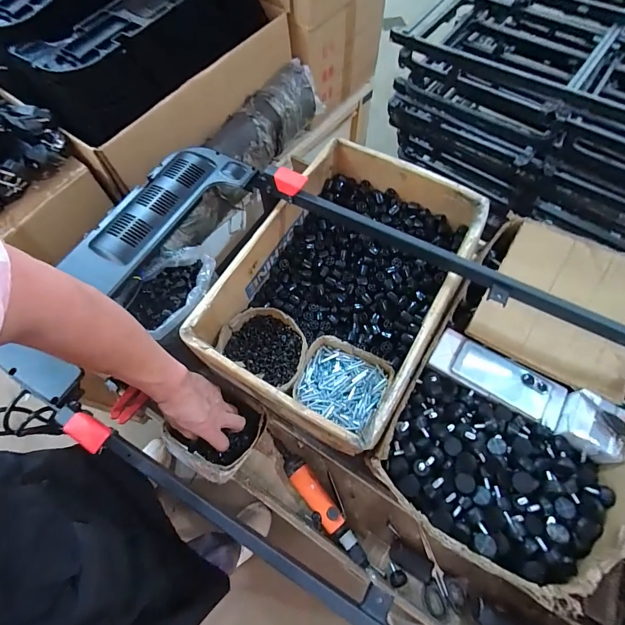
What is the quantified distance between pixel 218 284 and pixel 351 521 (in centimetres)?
48.7

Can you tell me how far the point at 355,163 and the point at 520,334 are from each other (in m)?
0.463

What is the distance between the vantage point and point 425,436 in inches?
21.85

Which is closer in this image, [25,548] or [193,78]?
[25,548]

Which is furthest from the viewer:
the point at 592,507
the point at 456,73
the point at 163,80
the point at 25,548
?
the point at 456,73

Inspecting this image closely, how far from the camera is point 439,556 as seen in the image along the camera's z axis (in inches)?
24.36

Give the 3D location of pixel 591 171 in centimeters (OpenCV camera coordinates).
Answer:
(79.0, -40.0, 100.1)

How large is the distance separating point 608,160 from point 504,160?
26.5 centimetres

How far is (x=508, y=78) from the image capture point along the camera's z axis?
1.014m

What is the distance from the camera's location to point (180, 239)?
66.9cm

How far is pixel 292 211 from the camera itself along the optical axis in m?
0.718

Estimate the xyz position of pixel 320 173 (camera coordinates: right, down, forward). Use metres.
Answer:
(0.018, -0.310, 0.785)

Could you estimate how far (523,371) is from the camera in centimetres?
62.5

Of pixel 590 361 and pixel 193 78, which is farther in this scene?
pixel 193 78

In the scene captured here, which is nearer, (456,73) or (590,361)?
(590,361)

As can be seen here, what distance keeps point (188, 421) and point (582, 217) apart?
1.269m

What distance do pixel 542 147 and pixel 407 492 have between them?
1049 mm

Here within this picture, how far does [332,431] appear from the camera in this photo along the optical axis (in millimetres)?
504

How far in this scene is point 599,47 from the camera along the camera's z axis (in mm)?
1023

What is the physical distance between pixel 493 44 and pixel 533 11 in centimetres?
15.0

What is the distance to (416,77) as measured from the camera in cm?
113.4

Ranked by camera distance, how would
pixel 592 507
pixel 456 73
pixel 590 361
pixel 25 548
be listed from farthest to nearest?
pixel 456 73 > pixel 590 361 > pixel 592 507 > pixel 25 548

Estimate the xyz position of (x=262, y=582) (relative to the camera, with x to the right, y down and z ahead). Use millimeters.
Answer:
(-156, 844, 1105)
